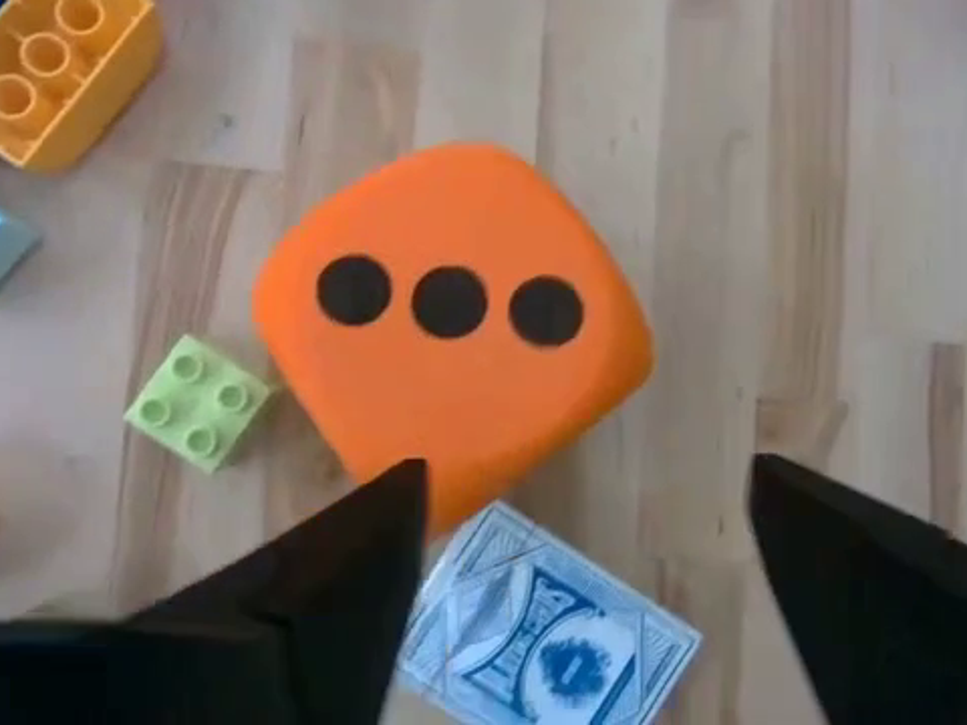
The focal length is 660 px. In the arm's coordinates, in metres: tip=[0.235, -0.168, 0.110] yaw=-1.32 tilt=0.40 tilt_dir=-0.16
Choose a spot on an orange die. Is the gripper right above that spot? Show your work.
Orange die: pixel (452, 331)
Where the gripper would land: (551, 458)
Error right in the picture ≈ -0.022 m
Error up in the picture ≈ 0.028 m
Picture right, in the arm's axes = (cos(yaw), sin(yaw)) = (cos(-1.32), sin(-1.32)) = (0.248, -0.969)
Picture up, in the arm's axes = (-sin(yaw), cos(yaw)) = (0.969, 0.248)
Move = error right × picture right + error up × picture up = -0.022 × (0.248, -0.969) + 0.028 × (0.969, 0.248) = (0.022, 0.028) m
New position = tip + move = (0.235, -0.168) + (0.022, 0.028) = (0.257, -0.140) m
Length of the move = √(0.022² + 0.028²) = 0.036 m
Lined up (within 0.02 m)? 0.036 ≥ 0.02, so no
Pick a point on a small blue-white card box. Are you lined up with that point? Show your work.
Small blue-white card box: pixel (546, 629)
Where the gripper would land: (551, 458)
Error right in the picture ≈ 0.014 m
Error up in the picture ≈ -0.068 m
Picture right, in the arm's axes = (cos(yaw), sin(yaw)) = (cos(-1.32), sin(-1.32)) = (0.248, -0.969)
Picture up, in the arm's axes = (-sin(yaw), cos(yaw)) = (0.969, 0.248)
Move = error right × picture right + error up × picture up = 0.014 × (0.248, -0.969) + (-0.068) × (0.969, 0.248) = (-0.062, -0.030) m
New position = tip + move = (0.235, -0.168) + (-0.062, -0.030) = (0.173, -0.198) m
Length of the move = √((-0.062)² + (-0.030)²) = 0.069 m
Lined up (within 0.02 m)? 0.069 ≥ 0.02, so no
